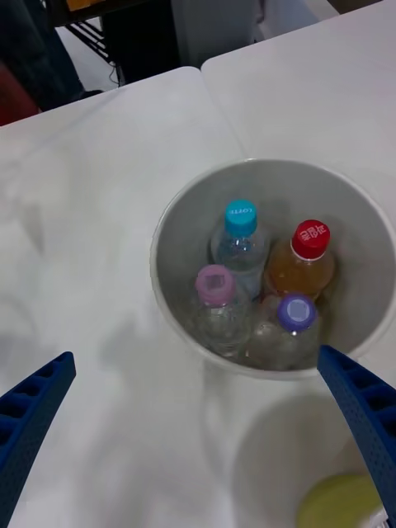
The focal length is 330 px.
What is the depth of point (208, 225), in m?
0.360
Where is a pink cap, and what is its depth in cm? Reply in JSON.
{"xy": [214, 285], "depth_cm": 27.4}
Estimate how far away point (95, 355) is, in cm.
48.2
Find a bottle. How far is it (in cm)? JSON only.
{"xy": [239, 242], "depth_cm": 32.0}
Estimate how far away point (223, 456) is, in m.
0.409
